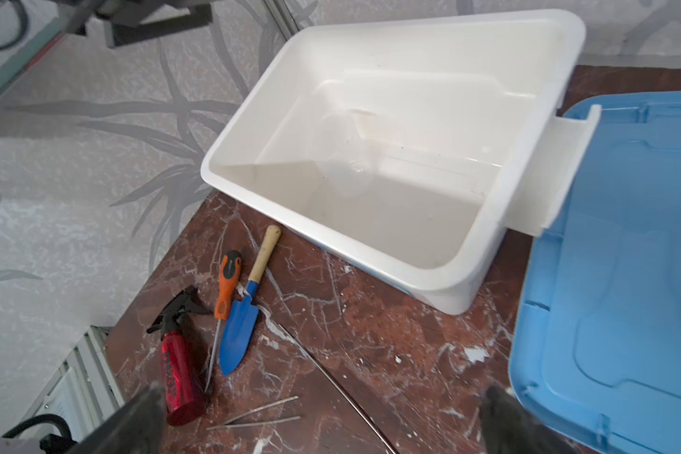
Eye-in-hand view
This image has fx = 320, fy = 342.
**Question:** The orange screwdriver at column 230, row 264 within 30 inches of the fingers' ends? Return a boolean.
**Answer:** True

**Question:** Looking at the gripper, is the white bin at column 396, row 141 off to its left or its right? Tell me briefly.
**Answer:** Looks like right.

**Question:** By how much, and which way, is the blue trowel at column 243, row 317 off to the side of the gripper? Tell me briefly.
**Answer:** 4.1 inches to the left, more or less.

